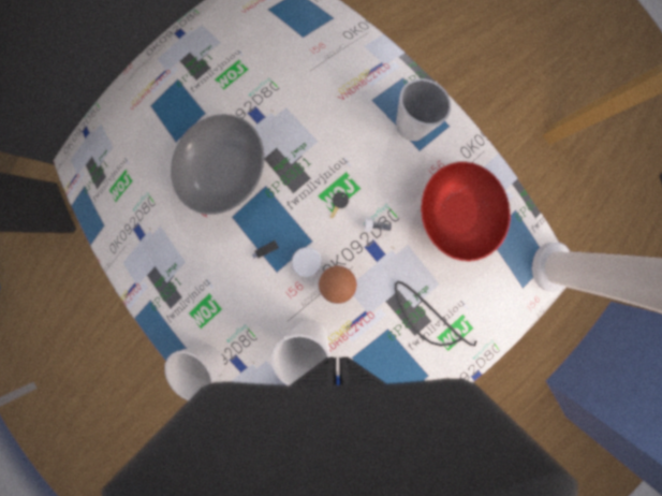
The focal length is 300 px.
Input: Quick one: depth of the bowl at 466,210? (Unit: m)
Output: Close to 0.450 m.
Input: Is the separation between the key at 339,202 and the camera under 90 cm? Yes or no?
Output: yes
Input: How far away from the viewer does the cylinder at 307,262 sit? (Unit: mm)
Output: That's 443 mm.
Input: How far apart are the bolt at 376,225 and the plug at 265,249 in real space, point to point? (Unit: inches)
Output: Close to 6.9 in.
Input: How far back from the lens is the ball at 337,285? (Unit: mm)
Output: It's 409 mm away.
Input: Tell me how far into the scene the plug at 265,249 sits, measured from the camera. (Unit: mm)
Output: The plug at 265,249 sits about 461 mm away.
